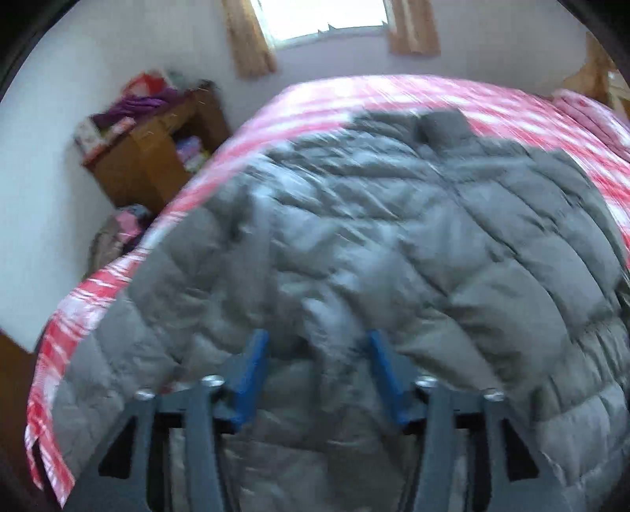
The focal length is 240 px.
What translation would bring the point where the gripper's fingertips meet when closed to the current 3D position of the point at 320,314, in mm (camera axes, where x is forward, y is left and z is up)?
(17, -2, 7)

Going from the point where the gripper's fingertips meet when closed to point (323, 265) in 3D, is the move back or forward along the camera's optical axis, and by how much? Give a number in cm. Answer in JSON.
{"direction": "forward", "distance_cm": 3.9}

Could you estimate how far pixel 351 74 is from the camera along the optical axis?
1.434 metres

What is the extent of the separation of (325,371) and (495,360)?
0.328 ft

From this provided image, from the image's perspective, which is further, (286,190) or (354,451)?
(286,190)

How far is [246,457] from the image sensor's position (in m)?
0.105

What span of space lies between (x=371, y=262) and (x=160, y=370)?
0.186m

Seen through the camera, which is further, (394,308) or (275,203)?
(275,203)

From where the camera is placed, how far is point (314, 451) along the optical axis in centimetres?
10.3

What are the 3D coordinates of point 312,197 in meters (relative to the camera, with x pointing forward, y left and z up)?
(0.219, 0.005, 0.068)

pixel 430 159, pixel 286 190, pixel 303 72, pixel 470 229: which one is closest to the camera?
pixel 470 229

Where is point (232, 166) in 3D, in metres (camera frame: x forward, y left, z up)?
(0.390, 0.153, 0.188)

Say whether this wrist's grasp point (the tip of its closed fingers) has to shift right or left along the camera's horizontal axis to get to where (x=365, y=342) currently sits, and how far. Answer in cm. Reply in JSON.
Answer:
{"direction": "right", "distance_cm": 2.8}

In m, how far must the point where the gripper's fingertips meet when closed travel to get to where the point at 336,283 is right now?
0.041

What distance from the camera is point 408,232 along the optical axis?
0.180 m

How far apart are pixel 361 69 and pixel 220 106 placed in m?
1.248

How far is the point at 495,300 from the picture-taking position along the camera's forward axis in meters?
0.122

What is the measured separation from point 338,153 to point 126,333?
30.3cm

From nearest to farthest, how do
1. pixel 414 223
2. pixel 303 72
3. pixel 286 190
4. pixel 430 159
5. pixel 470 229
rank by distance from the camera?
1. pixel 470 229
2. pixel 414 223
3. pixel 286 190
4. pixel 430 159
5. pixel 303 72

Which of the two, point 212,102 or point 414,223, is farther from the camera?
point 212,102

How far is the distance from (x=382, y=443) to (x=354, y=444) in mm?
15

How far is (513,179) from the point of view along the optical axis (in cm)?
18.8

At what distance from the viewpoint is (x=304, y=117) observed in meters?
0.512

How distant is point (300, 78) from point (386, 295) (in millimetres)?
2084

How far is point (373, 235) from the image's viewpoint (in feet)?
0.604

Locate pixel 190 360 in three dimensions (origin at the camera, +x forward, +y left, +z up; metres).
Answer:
(0.149, 0.092, -0.065)

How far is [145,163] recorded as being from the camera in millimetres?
1024
